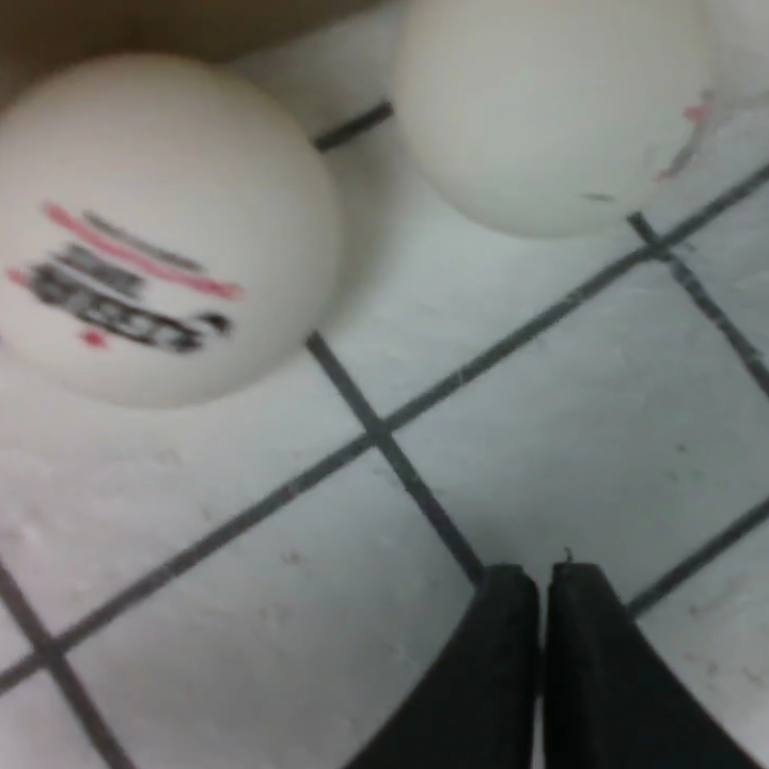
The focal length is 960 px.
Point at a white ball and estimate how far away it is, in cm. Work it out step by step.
Location: (150, 209)
Opposite edges: (141, 406), (162, 56)
Apparent size = √((162 − 141)² + (406 − 56)²) = 351 px
Actual size ≈ 3.9 cm
Depth = focal length × actual size / apparent size = 960 × 3.9 / 351 = 10.7 cm
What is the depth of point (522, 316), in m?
0.135
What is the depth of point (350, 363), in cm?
13.0
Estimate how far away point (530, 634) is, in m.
0.098
